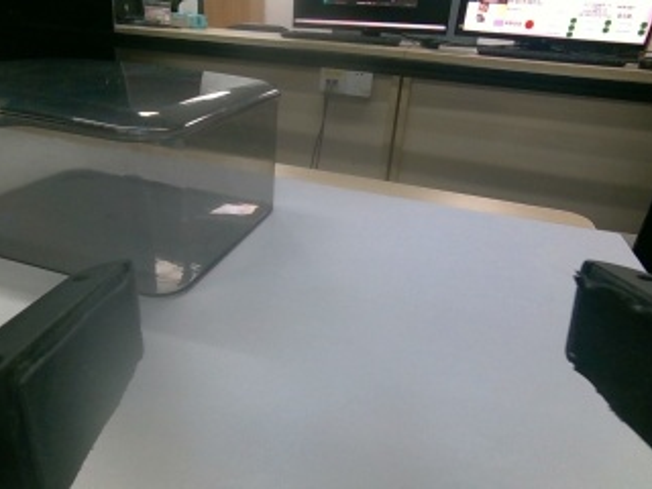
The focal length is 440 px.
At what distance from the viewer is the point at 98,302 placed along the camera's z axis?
0.074 meters

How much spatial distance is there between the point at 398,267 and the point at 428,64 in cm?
89.2

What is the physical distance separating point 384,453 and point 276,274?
14.2cm

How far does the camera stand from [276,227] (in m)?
0.352

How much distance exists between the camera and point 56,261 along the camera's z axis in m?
0.269

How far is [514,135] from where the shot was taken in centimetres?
141.7

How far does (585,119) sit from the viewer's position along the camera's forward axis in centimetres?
133.9

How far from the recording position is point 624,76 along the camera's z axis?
997 millimetres

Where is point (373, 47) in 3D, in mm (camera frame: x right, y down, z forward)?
(146, -605, 1362)

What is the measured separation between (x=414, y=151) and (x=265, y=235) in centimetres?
127.5

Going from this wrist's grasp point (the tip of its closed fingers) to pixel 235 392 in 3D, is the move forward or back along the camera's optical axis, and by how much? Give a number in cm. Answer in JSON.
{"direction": "forward", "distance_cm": 8.9}

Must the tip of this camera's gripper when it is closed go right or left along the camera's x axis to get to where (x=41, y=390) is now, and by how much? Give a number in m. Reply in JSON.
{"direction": "left", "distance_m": 0.044}

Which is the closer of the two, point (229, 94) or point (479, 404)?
point (479, 404)

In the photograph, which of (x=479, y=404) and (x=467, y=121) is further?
(x=467, y=121)

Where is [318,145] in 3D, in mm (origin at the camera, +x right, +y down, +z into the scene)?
(-26, -350, 1567)

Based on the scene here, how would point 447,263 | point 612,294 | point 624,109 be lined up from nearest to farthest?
point 612,294 < point 447,263 < point 624,109

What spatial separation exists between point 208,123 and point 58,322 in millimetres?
200

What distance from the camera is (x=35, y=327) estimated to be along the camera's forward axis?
0.064 metres

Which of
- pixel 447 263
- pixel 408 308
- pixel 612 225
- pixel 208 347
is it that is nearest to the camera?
pixel 208 347

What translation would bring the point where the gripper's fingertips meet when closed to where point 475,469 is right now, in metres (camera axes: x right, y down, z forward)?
(0.054, 0.083, 0.064)

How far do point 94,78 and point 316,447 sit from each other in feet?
0.899

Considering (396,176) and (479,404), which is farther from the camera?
(396,176)

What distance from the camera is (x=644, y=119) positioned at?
1.295 m

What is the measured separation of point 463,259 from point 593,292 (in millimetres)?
247

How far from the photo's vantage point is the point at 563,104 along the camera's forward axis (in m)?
1.337

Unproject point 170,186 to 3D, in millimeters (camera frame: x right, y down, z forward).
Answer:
(-83, -31, 234)

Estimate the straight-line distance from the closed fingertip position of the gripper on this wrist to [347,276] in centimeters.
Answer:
18.2
